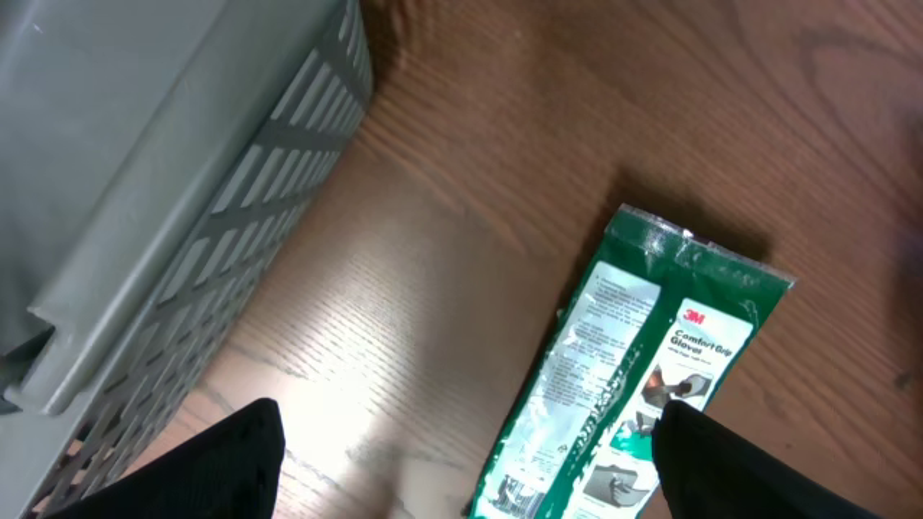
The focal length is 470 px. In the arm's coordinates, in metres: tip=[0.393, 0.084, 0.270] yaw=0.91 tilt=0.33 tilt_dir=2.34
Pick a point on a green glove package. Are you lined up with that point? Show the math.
Green glove package: at (674, 302)
Spot straight below the gripper: (447, 255)
Gap right in the image: about 0.165 m
Gap up in the image: about -0.029 m
Image right, in the arm's axes = (cos(yaw), sin(yaw)) = (cos(0.91), sin(0.91)) = (0.614, 0.790)
Image up, in the arm's axes = (-sin(yaw), cos(yaw)) = (-0.790, 0.614)
Move = gap right * image right + gap up * image up = 0.165 * (0.614, 0.790) + (-0.029) * (-0.790, 0.614) = (0.124, 0.113) m
New position = tip + move = (0.393, 0.084) + (0.124, 0.113) = (0.517, 0.197) m
Length of the move = sqrt(0.124^2 + 0.113^2) = 0.168 m
Lined up (within 0.02 m)? 0.168 >= 0.02, so no
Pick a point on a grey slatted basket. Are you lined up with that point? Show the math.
Grey slatted basket: at (104, 388)
Spot straight below the gripper: (447, 255)
Gap right in the image: about -0.124 m
Gap up in the image: about -0.022 m
Image right, in the arm's axes = (cos(yaw), sin(yaw)) = (cos(0.91), sin(0.91)) = (0.614, 0.790)
Image up, in the arm's axes = (-sin(yaw), cos(yaw)) = (-0.790, 0.614)
Move = gap right * image right + gap up * image up = -0.124 * (0.614, 0.790) + (-0.022) * (-0.790, 0.614) = (-0.059, -0.111) m
New position = tip + move = (0.393, 0.084) + (-0.059, -0.111) = (0.334, -0.027) m
Length of the move = sqrt((-0.059)^2 + (-0.111)^2) = 0.126 m
Lined up (within 0.02 m)? 0.126 >= 0.02, so no
